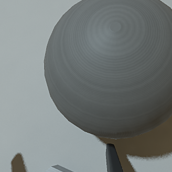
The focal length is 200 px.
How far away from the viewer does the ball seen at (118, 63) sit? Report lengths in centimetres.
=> About 6.3 centimetres.
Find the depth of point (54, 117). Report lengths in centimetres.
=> The camera is 12.7 centimetres from point (54, 117).
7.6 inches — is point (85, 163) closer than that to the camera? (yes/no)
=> yes
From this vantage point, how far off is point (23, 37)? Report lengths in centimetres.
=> Approximately 14.9 centimetres.
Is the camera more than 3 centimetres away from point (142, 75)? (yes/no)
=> yes
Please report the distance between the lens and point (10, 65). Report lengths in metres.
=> Approximately 0.143 metres.
